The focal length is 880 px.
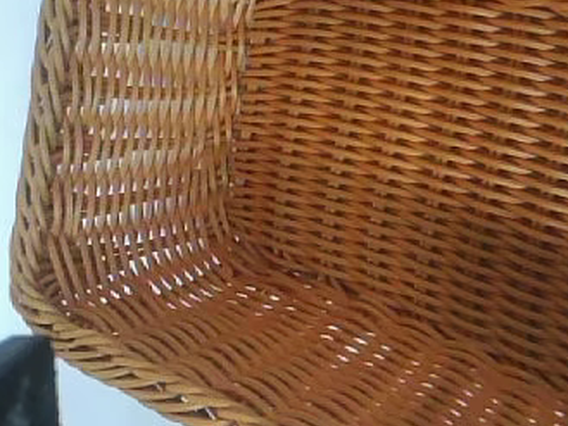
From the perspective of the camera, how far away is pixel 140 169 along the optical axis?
0.354 metres

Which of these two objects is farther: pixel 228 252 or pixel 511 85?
pixel 228 252

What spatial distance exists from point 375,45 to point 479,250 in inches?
3.42

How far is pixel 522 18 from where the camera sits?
29.2cm

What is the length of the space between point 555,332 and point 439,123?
8.3 cm

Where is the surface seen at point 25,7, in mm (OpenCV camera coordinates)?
(-130, -105, 464)

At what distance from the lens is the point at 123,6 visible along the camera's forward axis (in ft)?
1.074

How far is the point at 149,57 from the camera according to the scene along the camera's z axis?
34.2 cm

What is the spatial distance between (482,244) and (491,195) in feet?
0.057

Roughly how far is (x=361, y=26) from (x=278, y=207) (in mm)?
81

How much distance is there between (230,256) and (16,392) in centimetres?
26.3

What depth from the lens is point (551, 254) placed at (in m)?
0.287

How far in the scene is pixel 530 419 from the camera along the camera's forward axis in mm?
278

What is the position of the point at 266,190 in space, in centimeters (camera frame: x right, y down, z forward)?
(-0.7, -0.9, 36.5)

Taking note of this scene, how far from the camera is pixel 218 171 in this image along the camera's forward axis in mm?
376

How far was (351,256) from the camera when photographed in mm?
340

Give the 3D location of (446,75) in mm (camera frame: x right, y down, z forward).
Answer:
(58, -49, 309)

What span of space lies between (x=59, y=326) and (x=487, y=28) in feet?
0.597

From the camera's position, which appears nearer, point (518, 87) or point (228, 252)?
point (518, 87)

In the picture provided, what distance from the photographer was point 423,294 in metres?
0.320
